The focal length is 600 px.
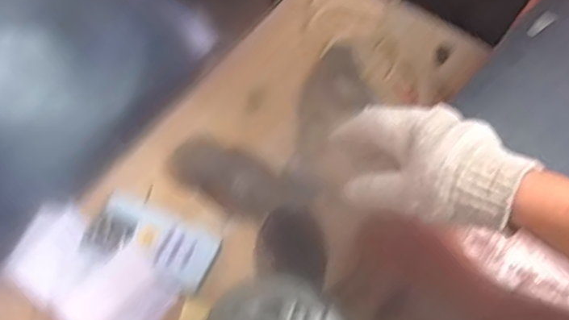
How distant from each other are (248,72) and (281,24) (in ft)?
0.355

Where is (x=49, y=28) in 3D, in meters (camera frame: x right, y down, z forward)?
(-0.487, -0.273, 1.253)

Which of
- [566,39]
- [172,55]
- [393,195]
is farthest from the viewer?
[172,55]

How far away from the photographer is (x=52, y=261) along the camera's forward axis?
2.491 feet

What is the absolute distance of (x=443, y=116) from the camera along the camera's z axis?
44.1 centimetres

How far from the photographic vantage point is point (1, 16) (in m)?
1.285

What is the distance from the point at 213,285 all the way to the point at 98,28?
0.710m

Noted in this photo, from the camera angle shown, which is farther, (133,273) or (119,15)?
(119,15)

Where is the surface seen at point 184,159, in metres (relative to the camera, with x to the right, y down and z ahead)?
(-0.140, -0.001, 0.844)

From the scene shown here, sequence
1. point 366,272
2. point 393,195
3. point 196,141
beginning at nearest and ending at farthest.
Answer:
point 393,195, point 366,272, point 196,141

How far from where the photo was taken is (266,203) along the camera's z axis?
800 millimetres

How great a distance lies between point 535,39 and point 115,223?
54.4 cm

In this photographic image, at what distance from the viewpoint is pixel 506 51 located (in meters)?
0.611

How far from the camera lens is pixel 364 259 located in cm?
75.1

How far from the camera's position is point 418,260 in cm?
75.2

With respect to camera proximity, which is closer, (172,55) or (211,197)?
(211,197)

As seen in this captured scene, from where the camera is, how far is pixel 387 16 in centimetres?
95.3

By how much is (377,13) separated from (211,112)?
30.8 cm

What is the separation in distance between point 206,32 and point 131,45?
6.21 inches

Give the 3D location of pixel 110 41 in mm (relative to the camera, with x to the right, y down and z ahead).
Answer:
(-353, -240, 1222)

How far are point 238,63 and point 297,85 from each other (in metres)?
0.106

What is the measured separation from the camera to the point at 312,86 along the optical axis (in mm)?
897
